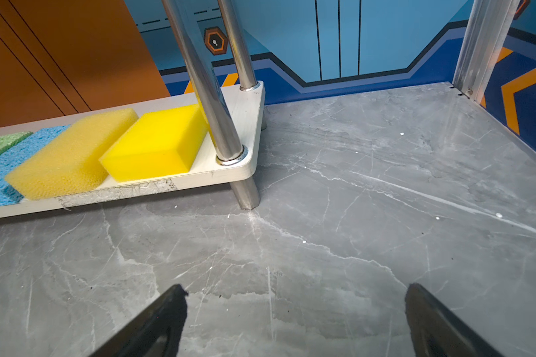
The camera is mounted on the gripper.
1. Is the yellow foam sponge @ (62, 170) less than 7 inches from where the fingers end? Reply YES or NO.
NO.
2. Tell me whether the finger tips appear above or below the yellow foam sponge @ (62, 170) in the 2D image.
Below.
